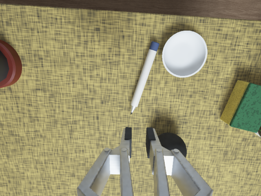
### Tell me the sideways offset of the bowl at pixel (185, 54) relative to the end effector. Roughly is fine. Tell me briefly.
About 9 centimetres right, I think.

### In the wrist-mounted camera's picture, how far above or below the tool's aim does the bowl at pixel (185, 54) appear? Roughly is fine. Answer in a sentence.
I'd say 9 centimetres up.

### need to line the fingers up with the sponge at pixel (244, 107), which way, left or right? Answer in a sentence.
I'm going with right.

### please estimate depth for the sponge at pixel (244, 107)
Roughly is fine. Answer in a sentence.
I'd estimate 28 centimetres.

### How far forward must the end effector still travel before its fingertips draw even with the bowl at pixel (185, 54)? Roughly is fine. Tell me briefly.
Approximately 14 centimetres.

